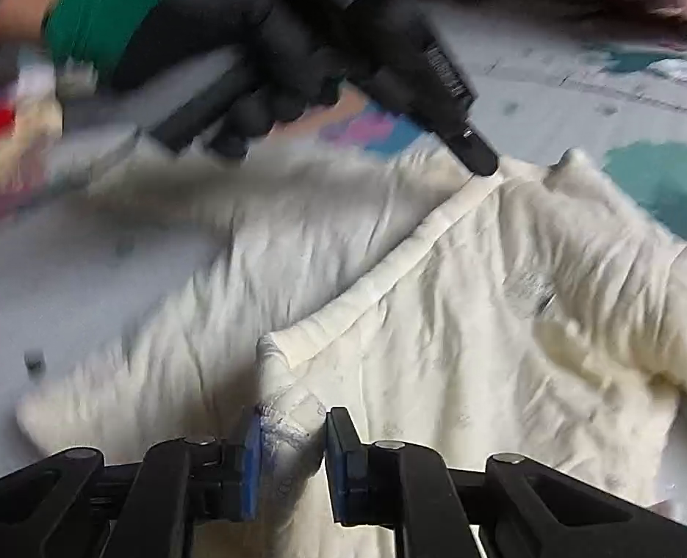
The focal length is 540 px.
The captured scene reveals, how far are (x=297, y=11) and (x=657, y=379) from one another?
243mm

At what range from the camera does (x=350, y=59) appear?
26.2 centimetres

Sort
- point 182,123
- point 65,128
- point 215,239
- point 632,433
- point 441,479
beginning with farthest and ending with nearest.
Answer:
1. point 65,128
2. point 215,239
3. point 182,123
4. point 632,433
5. point 441,479

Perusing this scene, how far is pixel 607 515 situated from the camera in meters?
0.07

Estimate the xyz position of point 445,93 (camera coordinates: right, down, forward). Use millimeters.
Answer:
(52, -92, 261)

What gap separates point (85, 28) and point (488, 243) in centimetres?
22.4

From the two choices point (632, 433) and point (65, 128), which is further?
point (65, 128)

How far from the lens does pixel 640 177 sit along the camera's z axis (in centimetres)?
39.2

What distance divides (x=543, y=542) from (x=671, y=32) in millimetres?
1096

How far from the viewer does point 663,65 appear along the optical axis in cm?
64.8

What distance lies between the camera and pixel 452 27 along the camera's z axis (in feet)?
2.84

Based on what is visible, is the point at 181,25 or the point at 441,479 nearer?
the point at 441,479

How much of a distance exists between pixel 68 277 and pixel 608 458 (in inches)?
14.49

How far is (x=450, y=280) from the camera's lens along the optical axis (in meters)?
0.26

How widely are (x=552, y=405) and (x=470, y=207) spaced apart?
4.79 inches

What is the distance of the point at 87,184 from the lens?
506mm

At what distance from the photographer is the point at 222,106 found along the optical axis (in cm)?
25.0

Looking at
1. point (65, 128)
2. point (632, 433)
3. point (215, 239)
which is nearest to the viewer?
point (632, 433)

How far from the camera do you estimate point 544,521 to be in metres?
0.07

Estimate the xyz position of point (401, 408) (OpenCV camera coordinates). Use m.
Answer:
(0.024, 0.051, 0.214)

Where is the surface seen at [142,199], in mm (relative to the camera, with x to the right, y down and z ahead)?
(-166, -67, 434)

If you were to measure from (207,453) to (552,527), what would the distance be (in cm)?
6.3

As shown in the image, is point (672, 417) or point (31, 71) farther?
point (31, 71)
